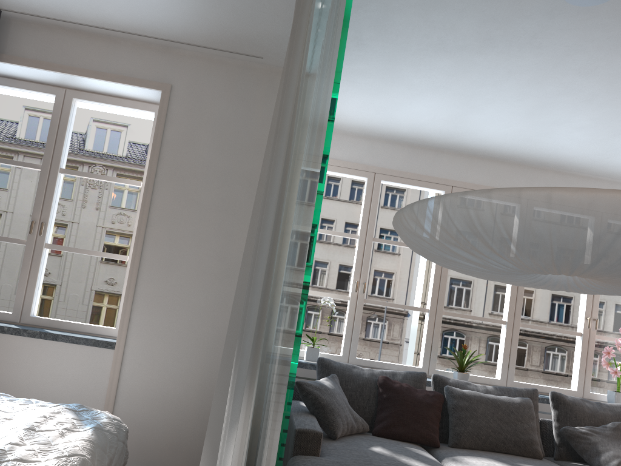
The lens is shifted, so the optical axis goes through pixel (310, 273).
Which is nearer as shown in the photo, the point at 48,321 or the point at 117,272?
the point at 48,321

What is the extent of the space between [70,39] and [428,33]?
7.63 feet

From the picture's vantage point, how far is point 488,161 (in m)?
4.72

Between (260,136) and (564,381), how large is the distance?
51.1 m

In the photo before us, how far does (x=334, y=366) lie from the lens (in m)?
3.87

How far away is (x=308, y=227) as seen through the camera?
0.74m

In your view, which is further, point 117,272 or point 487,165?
point 117,272

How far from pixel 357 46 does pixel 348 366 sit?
215 cm

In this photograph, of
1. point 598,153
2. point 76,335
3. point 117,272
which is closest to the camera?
point 76,335

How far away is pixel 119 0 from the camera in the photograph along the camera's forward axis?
3.10 meters

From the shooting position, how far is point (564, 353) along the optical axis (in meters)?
48.5

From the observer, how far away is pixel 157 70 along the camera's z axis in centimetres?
358

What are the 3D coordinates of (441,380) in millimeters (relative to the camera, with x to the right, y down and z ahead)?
(967, 786, 3949)

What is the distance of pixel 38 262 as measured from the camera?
364 cm

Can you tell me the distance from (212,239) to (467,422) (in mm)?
2123

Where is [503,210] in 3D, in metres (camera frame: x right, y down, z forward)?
(0.62, -0.20, 1.74)

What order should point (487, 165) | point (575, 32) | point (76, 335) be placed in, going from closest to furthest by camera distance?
point (575, 32)
point (76, 335)
point (487, 165)

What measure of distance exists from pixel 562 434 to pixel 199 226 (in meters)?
2.92

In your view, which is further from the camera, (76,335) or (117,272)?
(117,272)

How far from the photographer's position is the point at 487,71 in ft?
10.7

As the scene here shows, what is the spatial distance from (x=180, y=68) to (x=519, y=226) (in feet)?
8.86

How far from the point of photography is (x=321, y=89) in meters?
1.09

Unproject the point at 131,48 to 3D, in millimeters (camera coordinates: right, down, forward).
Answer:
(-1190, -1500, 3574)
